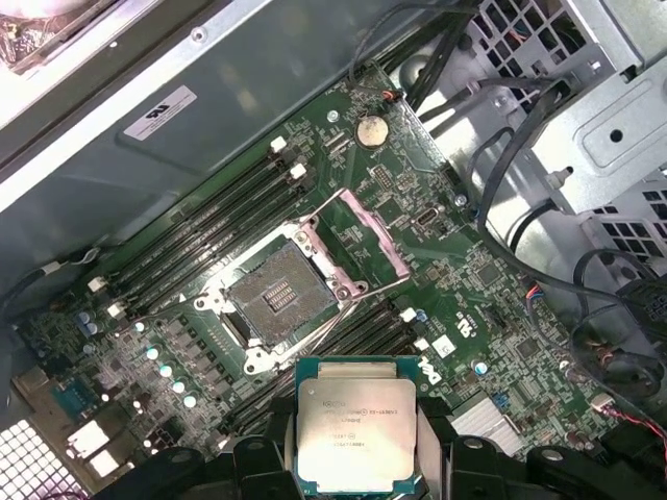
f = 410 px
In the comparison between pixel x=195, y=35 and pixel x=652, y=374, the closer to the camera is pixel x=195, y=35.
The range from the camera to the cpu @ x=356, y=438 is 14.4 centimeters.
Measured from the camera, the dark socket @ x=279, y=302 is 27.9 centimeters away.
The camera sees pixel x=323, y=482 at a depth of 14.6 centimeters.
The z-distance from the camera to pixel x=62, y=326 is 28.4 centimeters.
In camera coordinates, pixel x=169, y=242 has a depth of 27.8 centimeters.
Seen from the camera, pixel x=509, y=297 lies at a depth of 28.2 centimeters.
